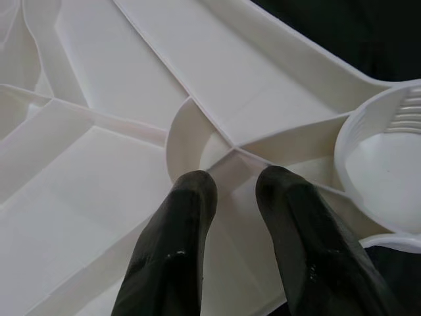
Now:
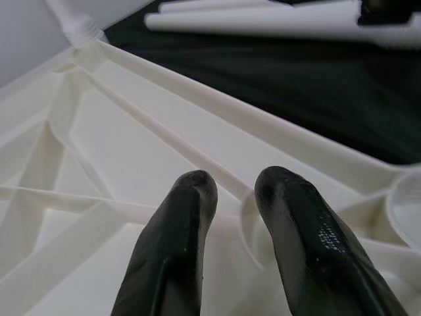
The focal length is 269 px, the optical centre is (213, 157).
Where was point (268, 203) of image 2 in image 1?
on the gripper
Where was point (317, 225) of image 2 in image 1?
on the gripper
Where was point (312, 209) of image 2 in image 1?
on the gripper
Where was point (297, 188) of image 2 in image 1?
on the gripper
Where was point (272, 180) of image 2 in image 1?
on the gripper
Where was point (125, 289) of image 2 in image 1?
on the gripper
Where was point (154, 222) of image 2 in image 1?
on the gripper
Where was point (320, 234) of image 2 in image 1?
on the gripper
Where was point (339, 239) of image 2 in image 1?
on the gripper
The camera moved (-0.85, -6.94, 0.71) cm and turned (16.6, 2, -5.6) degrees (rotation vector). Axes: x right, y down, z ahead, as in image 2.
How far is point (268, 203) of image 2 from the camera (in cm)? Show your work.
Match in image 1: it moves with the camera, so can't triangulate
Depth by eye ~ 8.9 cm
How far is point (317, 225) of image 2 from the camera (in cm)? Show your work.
Match in image 1: it moves with the camera, so can't triangulate
Depth by eye ~ 6.3 cm
